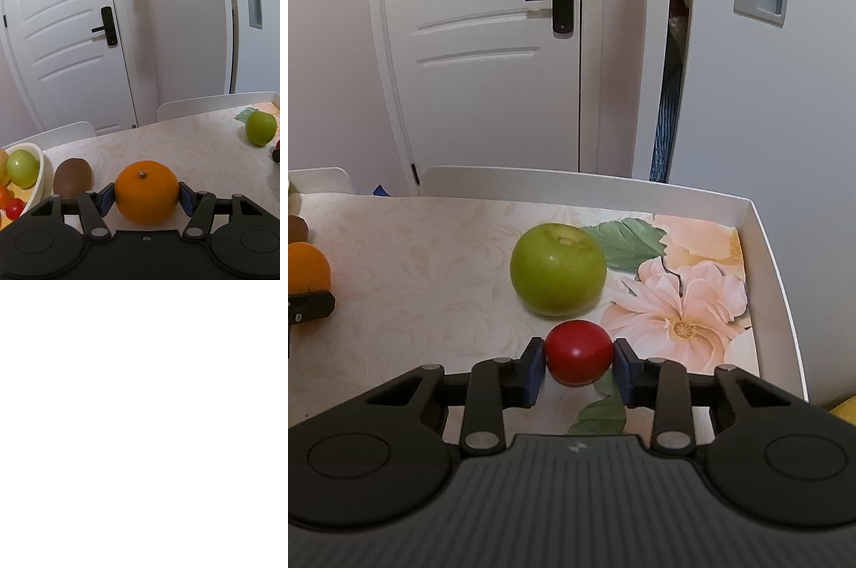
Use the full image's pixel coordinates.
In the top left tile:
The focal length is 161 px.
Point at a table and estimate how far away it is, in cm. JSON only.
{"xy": [203, 155], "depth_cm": 20.8}
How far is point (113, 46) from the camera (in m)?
0.865
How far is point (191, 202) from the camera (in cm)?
10.4
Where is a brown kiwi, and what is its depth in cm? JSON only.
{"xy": [73, 178], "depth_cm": 16.8}
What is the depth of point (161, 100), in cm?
111.7
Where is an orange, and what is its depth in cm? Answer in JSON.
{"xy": [146, 191], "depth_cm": 11.9}
